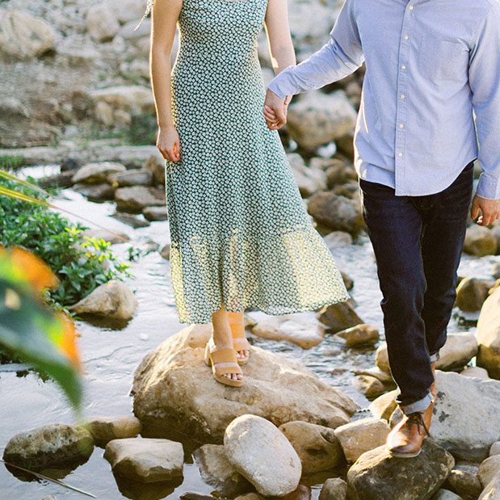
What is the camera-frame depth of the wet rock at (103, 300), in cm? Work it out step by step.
Opposite edges: (71, 306), (134, 313)
True size across the line of sight ≈ 31.5 cm
Size in pixels = sqrt((134 - 71)^2 + (313 - 306)^2) = 63 px
Focal length ≈ 990 px
Depth = focal length * true size / size in pixels = 990 * 31.5 / 63 = 495.0 cm
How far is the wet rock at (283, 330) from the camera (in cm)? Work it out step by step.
Opposite edges: (250, 331), (325, 331)
True size across the line of sight ≈ 37.9 cm
Size in pixels = 325 - 250 = 75 px
Depth = focal length * true size / size in pixels = 990 * 37.9 / 75 = 500.3 cm
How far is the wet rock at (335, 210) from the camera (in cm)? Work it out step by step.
Opposite edges: (307, 210), (361, 210)
True size across the line of sight ≈ 34.8 cm
Size in pixels = 361 - 307 = 54 px
Depth = focal length * true size / size in pixels = 990 * 34.8 / 54 = 638.0 cm
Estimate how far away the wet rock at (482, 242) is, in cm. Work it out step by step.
Opposite edges: (463, 244), (496, 244)
True size across the line of sight ≈ 20.2 cm
Size in pixels = 496 - 463 = 33 px
Depth = focal length * true size / size in pixels = 990 * 20.2 / 33 = 606.0 cm
